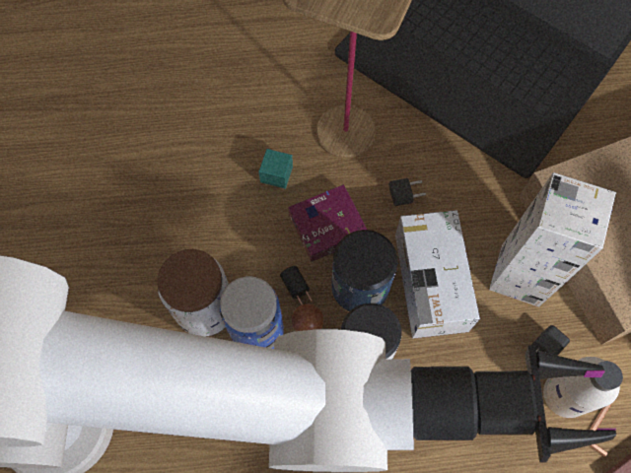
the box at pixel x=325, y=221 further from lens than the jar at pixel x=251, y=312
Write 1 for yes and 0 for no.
1

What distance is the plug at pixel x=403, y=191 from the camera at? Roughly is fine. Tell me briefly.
It's 93 cm away.

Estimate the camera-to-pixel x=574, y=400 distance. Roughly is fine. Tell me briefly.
Its depth is about 77 cm.

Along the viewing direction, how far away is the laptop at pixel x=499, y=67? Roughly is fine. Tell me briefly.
The depth is 101 cm.

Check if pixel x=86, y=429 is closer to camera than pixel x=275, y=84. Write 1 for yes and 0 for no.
1

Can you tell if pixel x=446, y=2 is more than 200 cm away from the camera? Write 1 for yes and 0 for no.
0

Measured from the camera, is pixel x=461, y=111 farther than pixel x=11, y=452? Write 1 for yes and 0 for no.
1

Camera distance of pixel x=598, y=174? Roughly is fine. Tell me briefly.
It's roughly 88 cm from the lens.

